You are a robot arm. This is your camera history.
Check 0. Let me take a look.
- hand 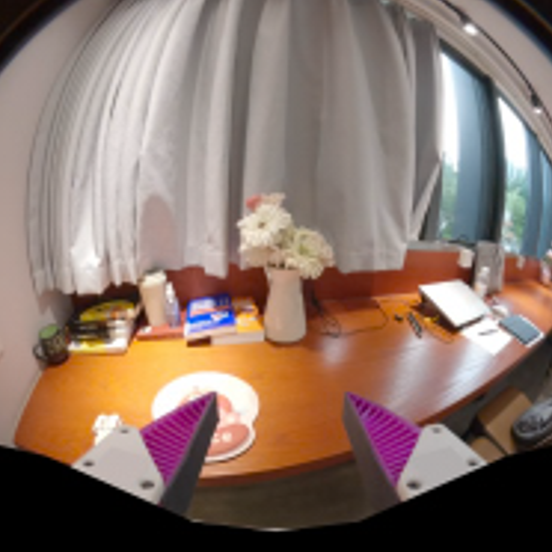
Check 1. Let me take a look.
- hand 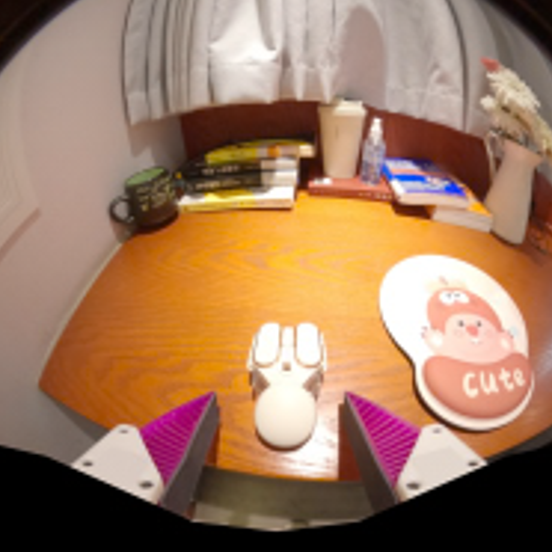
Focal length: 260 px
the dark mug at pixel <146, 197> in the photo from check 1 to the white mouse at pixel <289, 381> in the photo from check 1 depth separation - 20 cm
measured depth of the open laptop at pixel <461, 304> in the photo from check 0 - 84 cm
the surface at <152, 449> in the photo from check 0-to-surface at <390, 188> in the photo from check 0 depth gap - 69 cm
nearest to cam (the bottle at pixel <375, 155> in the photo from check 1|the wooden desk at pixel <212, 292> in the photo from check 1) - the wooden desk
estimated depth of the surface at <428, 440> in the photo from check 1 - 8 cm
